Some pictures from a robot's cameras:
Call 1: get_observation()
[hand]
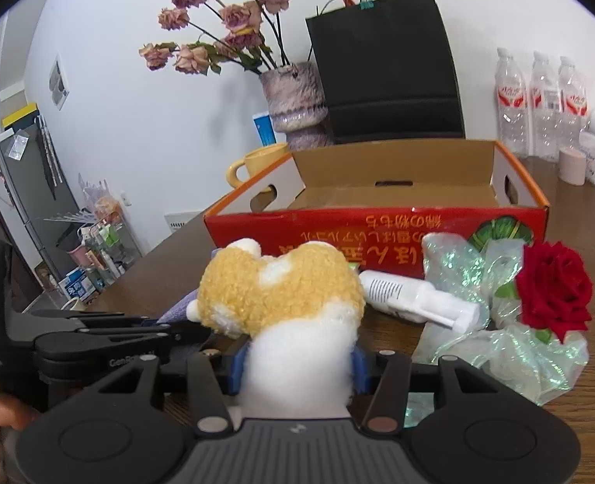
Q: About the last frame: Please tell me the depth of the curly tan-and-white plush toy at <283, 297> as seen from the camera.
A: 4.9in.
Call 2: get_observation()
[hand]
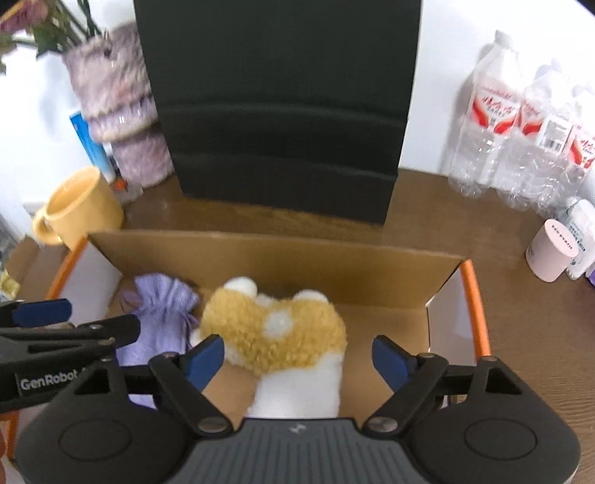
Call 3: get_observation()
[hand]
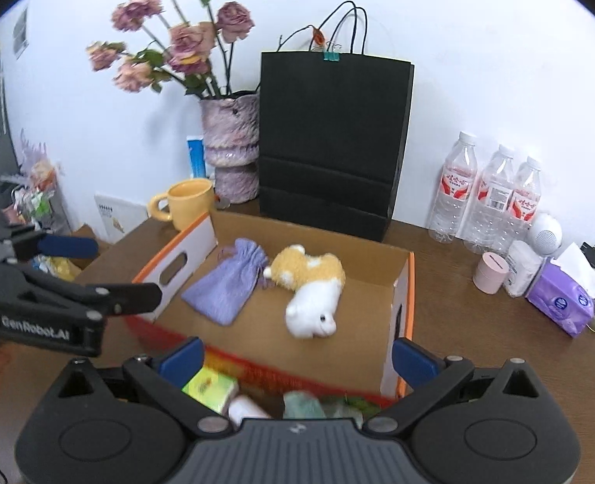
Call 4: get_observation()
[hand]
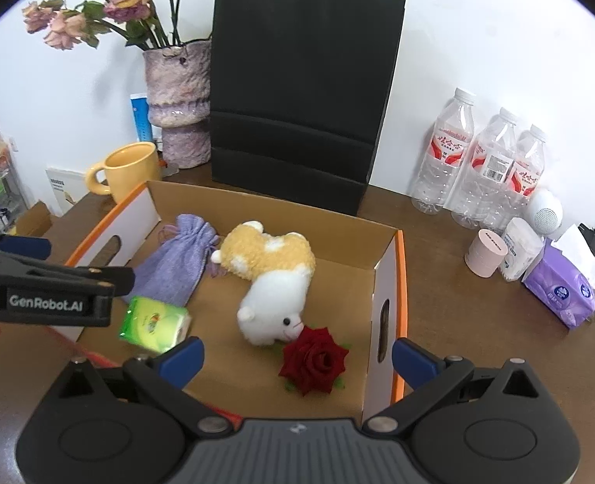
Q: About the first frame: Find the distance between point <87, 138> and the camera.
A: 53.9in or so.
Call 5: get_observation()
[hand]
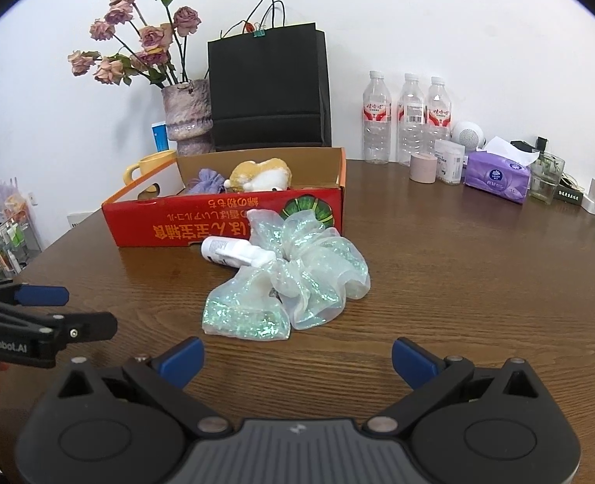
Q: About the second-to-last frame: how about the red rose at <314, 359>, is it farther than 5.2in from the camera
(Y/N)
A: Y
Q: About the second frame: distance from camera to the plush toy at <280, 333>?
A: Somewhere near 6.6in.
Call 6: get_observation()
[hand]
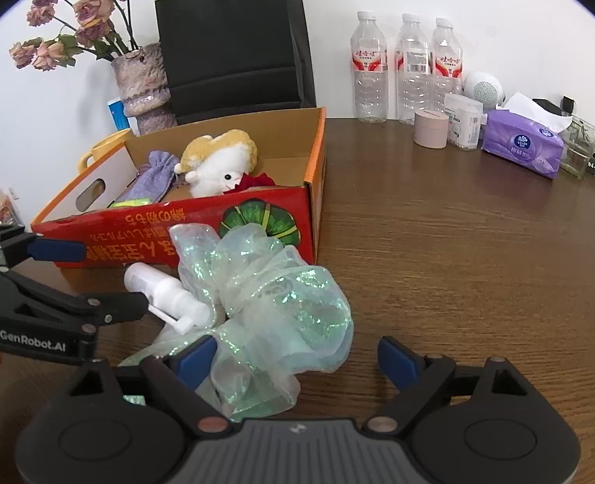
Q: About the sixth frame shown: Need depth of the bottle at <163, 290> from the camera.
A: I'd estimate 6.7in.
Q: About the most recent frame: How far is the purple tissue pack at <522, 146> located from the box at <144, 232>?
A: 19.7in or so.
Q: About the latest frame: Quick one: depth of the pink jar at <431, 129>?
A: Approximately 14.9in.
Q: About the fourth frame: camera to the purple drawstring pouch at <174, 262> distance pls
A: I'd estimate 11.8in.
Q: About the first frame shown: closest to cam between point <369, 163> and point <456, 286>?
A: Point <456, 286> is nearer the lens.
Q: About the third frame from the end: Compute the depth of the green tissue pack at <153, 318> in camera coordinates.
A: I'd say 9.7in.
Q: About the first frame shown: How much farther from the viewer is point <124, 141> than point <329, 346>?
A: Estimated 41.6in.
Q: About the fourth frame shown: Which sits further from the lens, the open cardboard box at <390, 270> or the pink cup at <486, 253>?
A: The farther one is the pink cup.
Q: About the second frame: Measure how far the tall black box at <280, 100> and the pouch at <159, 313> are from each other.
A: The distance is about 8.0in.
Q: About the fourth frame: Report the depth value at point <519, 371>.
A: It's 2.5in away.
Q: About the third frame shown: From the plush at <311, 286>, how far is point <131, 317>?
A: approx 8.7in
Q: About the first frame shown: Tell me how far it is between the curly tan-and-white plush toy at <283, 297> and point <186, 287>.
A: Straight line: 9.7in.
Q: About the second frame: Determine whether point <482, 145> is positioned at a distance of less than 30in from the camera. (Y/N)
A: Y
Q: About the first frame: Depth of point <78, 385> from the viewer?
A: It's roughly 3.9in from the lens.
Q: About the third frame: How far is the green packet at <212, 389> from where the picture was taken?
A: It's roughly 10.4in from the lens.
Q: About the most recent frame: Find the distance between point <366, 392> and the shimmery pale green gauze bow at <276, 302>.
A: Best guess: 2.9in.
